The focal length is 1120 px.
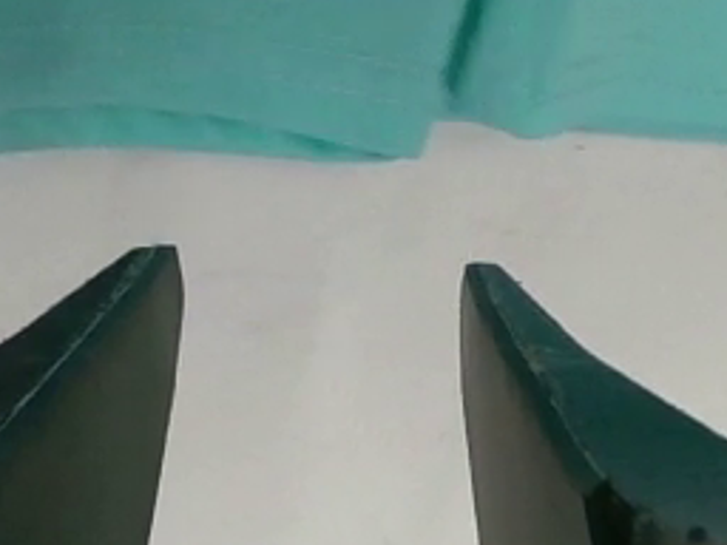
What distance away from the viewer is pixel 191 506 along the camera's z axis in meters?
0.280

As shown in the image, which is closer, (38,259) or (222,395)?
(38,259)

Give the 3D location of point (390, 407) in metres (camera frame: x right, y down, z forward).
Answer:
(0.006, 0.032, 0.274)

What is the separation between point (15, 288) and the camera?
0.220 meters

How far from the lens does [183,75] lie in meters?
0.196

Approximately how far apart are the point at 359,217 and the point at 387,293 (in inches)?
0.96

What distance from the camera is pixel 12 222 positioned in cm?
20.9

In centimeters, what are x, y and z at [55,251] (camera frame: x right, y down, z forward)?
(-6.0, -0.4, 21.6)

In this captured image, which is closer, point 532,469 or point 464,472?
point 532,469

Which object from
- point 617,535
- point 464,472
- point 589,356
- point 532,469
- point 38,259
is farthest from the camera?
point 464,472

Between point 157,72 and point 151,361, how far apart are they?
3.05 inches

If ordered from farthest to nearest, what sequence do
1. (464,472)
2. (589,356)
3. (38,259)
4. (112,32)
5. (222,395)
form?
1. (464,472)
2. (222,395)
3. (38,259)
4. (112,32)
5. (589,356)

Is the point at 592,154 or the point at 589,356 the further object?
the point at 592,154

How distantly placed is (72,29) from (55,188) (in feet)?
0.112

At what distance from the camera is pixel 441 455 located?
0.293 meters

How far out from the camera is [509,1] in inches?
7.83

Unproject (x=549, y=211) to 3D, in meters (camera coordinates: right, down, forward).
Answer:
(0.040, -0.014, 0.243)

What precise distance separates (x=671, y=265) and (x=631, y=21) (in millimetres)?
75

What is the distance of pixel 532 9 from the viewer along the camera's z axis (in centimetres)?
20.2

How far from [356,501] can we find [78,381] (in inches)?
8.02

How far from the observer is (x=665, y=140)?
23.8cm

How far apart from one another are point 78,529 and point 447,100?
0.131 meters

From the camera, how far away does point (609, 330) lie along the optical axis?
0.905 ft
